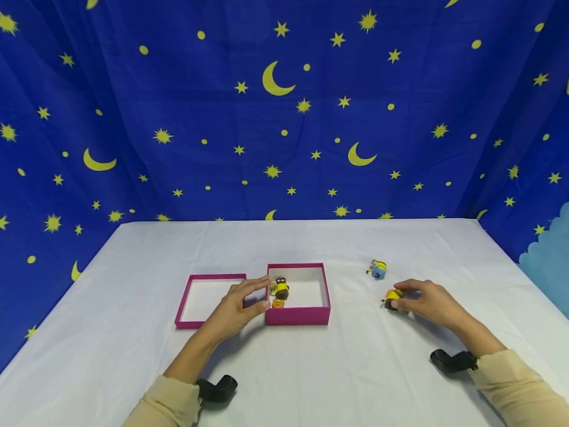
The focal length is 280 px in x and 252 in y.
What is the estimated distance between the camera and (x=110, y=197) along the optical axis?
2.384 ft

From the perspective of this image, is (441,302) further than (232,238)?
No

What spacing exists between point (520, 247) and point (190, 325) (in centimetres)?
76.0

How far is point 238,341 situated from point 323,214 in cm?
43.5

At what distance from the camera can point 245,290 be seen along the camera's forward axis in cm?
48.2

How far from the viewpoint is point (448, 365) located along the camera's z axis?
440 millimetres

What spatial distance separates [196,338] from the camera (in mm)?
413

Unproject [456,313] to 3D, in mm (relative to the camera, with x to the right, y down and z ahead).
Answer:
(270, 175, 443)

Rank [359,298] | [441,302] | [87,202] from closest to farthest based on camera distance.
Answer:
[441,302] → [359,298] → [87,202]

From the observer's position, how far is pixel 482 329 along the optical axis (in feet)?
1.388

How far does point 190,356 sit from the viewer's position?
392mm

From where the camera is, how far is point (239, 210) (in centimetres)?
78.2

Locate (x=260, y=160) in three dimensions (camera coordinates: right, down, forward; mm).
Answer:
(-60, -148, 700)

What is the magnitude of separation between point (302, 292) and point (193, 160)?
1.405ft

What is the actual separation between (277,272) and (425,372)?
316mm

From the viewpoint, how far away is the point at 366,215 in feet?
2.612

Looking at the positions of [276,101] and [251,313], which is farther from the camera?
[276,101]

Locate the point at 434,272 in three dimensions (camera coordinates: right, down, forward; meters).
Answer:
(0.335, 0.147, 0.630)

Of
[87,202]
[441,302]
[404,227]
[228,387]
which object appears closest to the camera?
[228,387]

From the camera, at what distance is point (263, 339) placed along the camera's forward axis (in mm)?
504

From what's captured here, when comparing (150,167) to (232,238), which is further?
(232,238)

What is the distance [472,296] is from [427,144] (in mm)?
383

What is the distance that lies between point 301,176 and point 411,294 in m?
0.390
